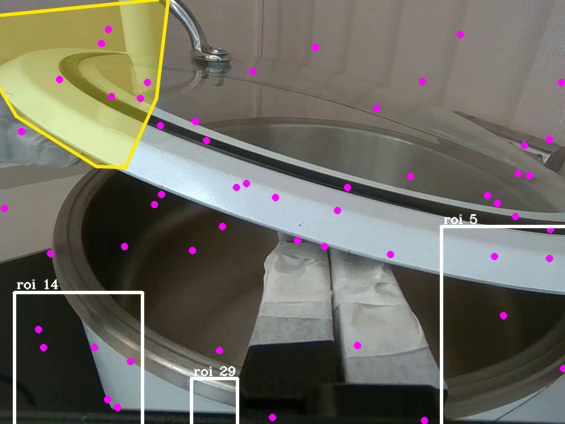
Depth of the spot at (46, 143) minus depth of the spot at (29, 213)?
-23.4 cm
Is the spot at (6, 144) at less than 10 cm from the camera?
nope
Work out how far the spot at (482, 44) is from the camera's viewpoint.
35.1 cm
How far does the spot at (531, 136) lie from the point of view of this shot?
32.0 cm
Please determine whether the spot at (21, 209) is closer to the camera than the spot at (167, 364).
nope
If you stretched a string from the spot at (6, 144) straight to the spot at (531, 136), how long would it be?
37.7 cm
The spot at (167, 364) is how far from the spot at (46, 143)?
13.9 cm
